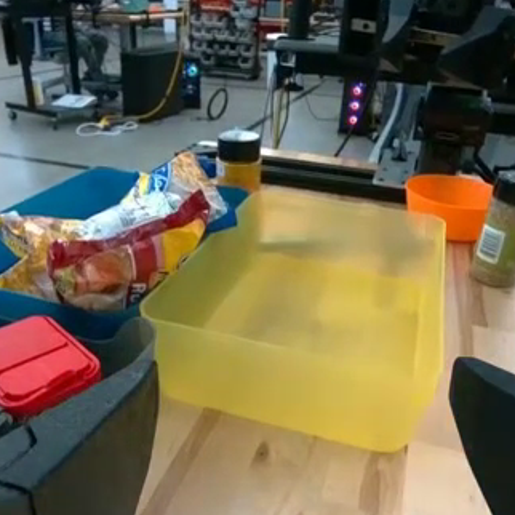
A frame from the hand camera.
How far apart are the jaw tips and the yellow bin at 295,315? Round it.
34cm

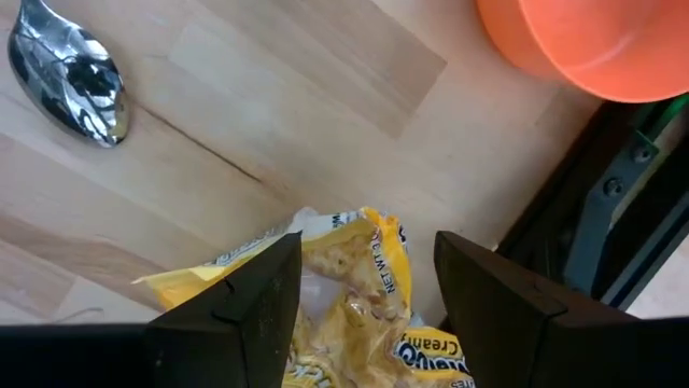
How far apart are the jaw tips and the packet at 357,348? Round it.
5cm

